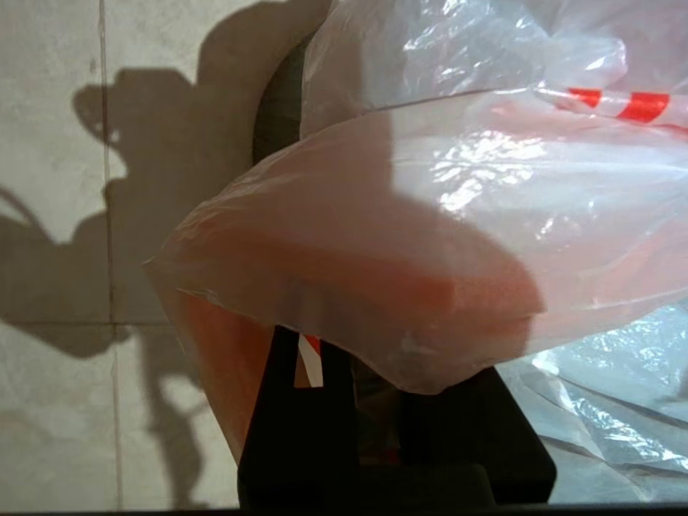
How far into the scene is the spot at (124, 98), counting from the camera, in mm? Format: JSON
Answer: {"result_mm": 332}
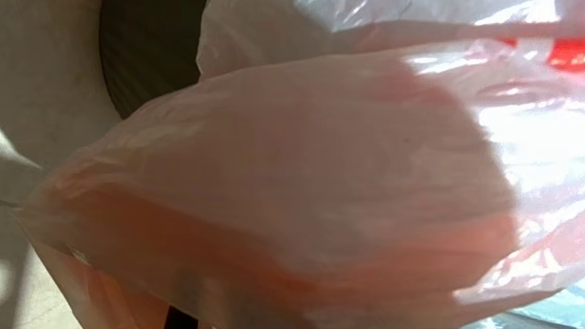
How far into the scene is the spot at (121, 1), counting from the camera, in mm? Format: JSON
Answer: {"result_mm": 316}
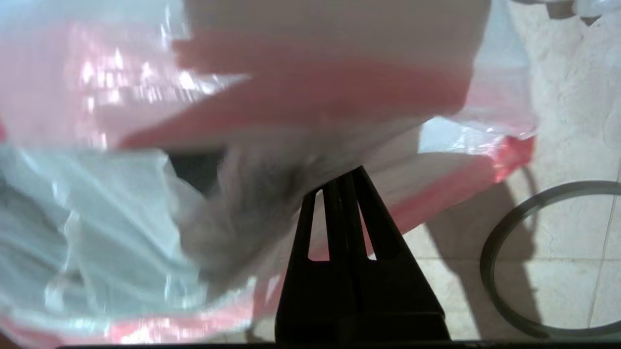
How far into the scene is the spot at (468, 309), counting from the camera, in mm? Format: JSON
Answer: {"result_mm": 485}
